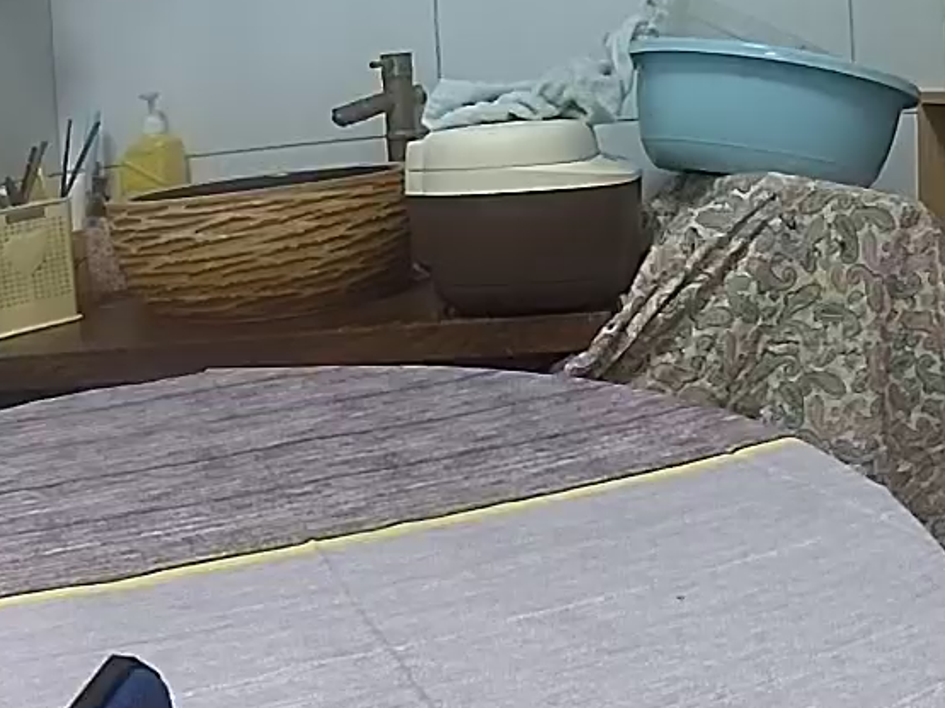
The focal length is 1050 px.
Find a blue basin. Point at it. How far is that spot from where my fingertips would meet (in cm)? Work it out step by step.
Where the fingertips would meet: at (604, 651), depth ~ 12.9 cm
Blue basin: at (719, 104), depth ~ 109.2 cm
Ahead = object depth - fingertip depth = 109.2 - 12.9 = 96.3 cm
Right of the fingertips ~ 13.1 cm
Down from the fingertips ~ -31.0 cm
Total distance = sqrt(ahead**2 + right**2 + down**2) = sqrt(96.3**2 + 13.1**2 + (-31.0)**2) = 102.0 cm
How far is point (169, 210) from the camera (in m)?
1.035
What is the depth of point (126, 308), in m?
1.229
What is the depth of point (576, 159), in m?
1.023
